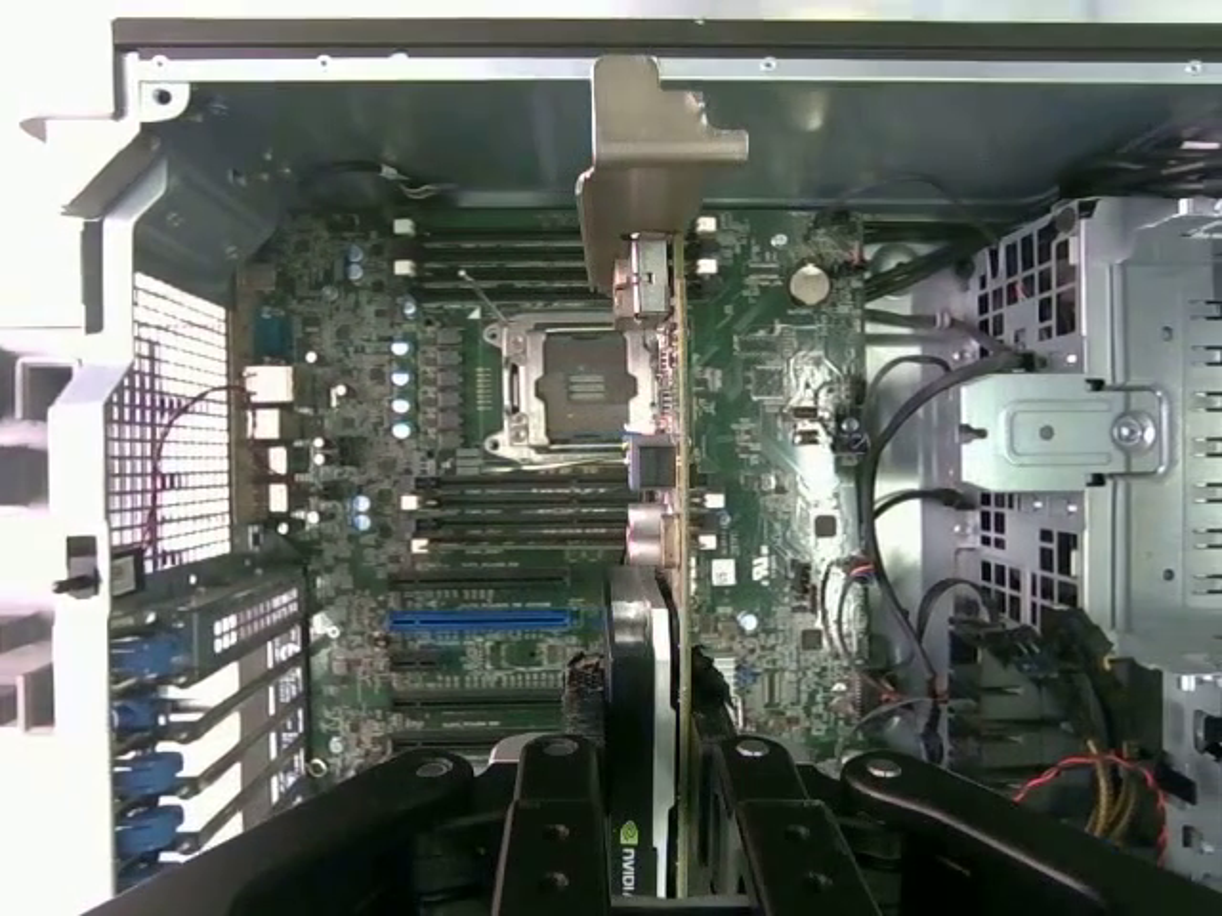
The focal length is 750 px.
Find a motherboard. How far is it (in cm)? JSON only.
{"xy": [455, 405], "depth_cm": 37.4}
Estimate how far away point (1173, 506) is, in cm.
30.9
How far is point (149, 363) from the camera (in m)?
0.276
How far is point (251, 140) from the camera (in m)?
0.280
